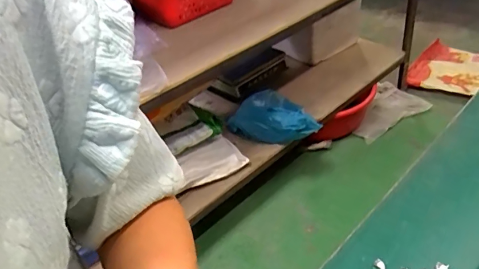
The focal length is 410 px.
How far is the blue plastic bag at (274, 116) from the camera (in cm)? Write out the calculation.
Edges: (227, 124), (322, 124)
Real size ≈ 30.4 cm
Size in the image = 322 − 227 = 95 px
Distance from the camera = focal length × real size / size in the image = 410 × 30.4 / 95 = 131.2 cm
